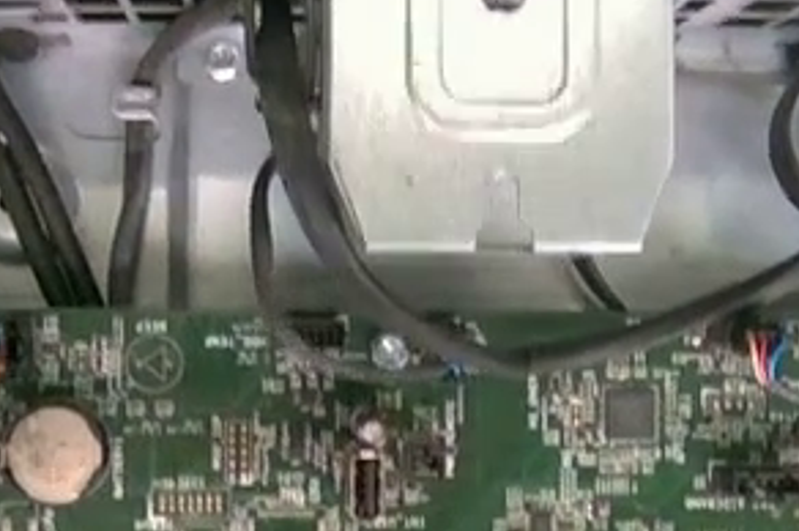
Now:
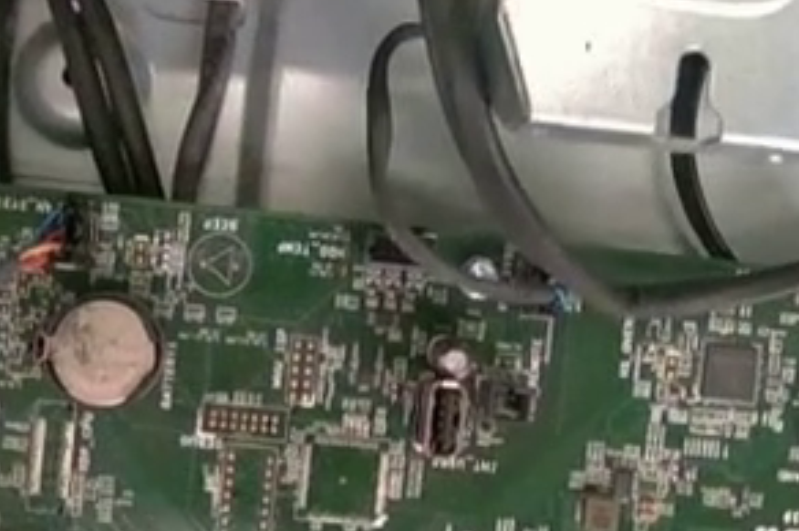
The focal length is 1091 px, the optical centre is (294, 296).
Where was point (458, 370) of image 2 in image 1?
[375, 441]
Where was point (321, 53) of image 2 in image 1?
[229, 158]
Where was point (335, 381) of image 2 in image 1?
[269, 459]
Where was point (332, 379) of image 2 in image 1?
[266, 456]
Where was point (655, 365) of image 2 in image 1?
[561, 414]
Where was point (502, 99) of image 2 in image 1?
[346, 229]
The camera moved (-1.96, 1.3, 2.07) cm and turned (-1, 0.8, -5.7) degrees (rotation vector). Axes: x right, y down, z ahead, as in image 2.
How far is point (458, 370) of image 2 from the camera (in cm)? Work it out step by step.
Same point in image 1: (375, 441)
Lens distortion: small
With the camera's turn undone = (375, 441) rotated by (1, -0.8, 5.7) degrees = (346, 428)
Shift in x = 346 - 458 = -112 px
Pixels from centre = 346 - 294 = 52 px
Depth = (focal length · move right - pixels from centre · move ahead) / shift = (1091 · (-1.96) - 52 · 2.07) / (-112) = (-2138.36 - 107.64) / (-112) = -2246 / (-112) = 20.1 cm
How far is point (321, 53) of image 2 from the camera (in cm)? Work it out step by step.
Same point in image 1: (229, 158)
Lens distortion: small
With the camera's turn undone = (229, 158) rotated by (1, -0.8, 5.7) degrees = (229, 132)
Shift in x = 229 - 321 = -92 px
Pixels from centre = 229 - 294 = -65 px
Depth = (focal length · move right - pixels from centre · move ahead) / shift = (1091 · (-1.96) - (-65) · 2.07) / (-92) = (-2138.36 - (-134.55)) / (-92) = -2003.81 / (-92) = 21.8 cm
